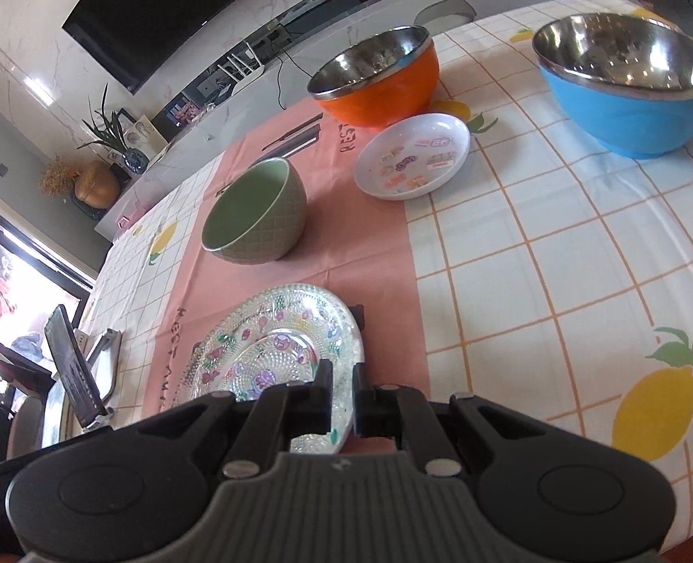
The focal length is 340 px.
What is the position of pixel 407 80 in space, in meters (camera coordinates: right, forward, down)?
(0.048, 0.234, -0.157)

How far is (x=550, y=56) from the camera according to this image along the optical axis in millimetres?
151

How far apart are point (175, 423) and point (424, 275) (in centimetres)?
15.8

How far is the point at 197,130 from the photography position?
1.481 m

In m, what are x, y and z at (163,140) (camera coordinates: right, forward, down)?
(-1.050, 1.667, -0.820)

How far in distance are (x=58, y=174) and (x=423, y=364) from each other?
8.433 feet

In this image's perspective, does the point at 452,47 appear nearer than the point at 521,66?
No

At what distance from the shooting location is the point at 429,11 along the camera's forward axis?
2.746 ft

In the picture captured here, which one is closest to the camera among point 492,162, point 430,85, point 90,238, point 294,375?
point 294,375

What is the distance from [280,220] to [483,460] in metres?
0.207

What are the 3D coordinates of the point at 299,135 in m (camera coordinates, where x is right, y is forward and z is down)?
(-0.058, 0.396, -0.181)

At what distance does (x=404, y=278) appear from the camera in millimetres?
202

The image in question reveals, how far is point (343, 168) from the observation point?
0.302 metres

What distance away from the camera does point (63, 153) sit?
1634mm

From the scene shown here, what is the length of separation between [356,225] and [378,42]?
20.4 cm

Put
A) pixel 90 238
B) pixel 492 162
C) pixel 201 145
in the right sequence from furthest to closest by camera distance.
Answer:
pixel 90 238 → pixel 201 145 → pixel 492 162

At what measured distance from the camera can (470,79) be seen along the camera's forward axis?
28.1 centimetres

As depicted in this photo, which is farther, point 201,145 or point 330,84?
point 201,145

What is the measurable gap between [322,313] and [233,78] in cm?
170.0

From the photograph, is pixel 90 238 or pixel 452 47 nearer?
pixel 452 47

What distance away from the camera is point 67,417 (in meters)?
0.378

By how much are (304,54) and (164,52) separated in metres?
0.730

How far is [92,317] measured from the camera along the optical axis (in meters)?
0.543
